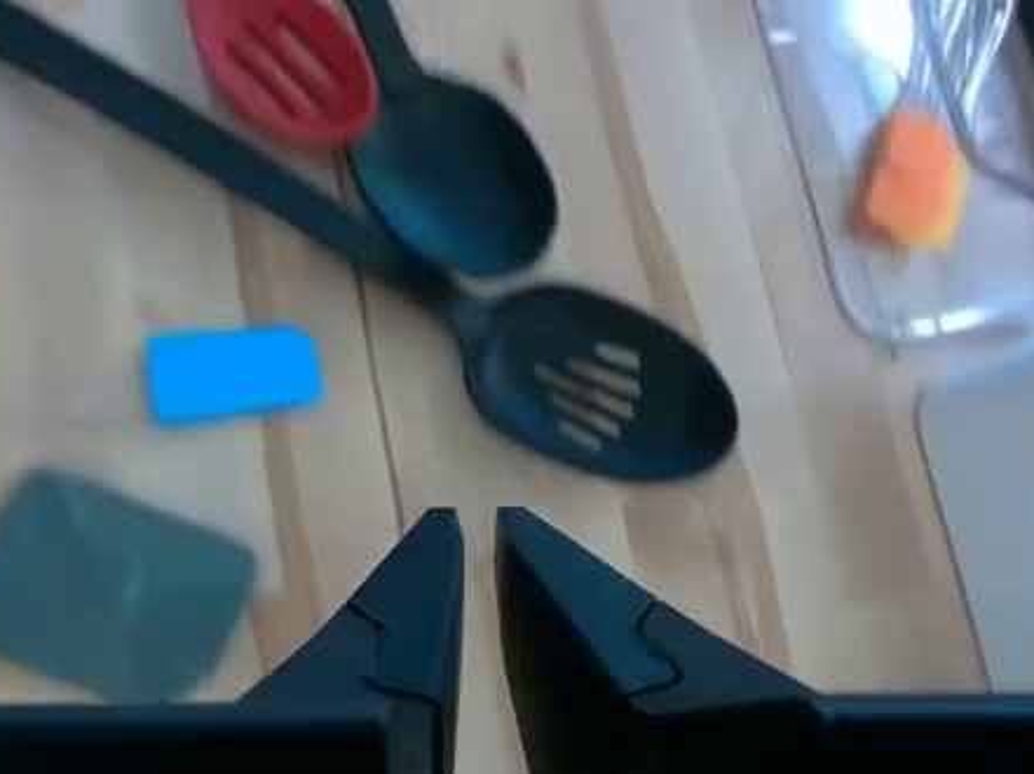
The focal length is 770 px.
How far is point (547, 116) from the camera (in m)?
0.324
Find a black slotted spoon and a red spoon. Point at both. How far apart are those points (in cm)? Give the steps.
Black slotted spoon: at (596, 385), depth ≈ 29.4 cm
Red spoon: at (284, 55), depth ≈ 29.8 cm
Offset across the image ≈ 17.7 cm
Depth offset = 29.8 − 29.4 = 0.4 cm
Distance = √(offset across the image² + depth offset²) = √(17.7² + 0.4²) = 17.7 cm
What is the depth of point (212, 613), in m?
0.253
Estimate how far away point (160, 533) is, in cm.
25.6
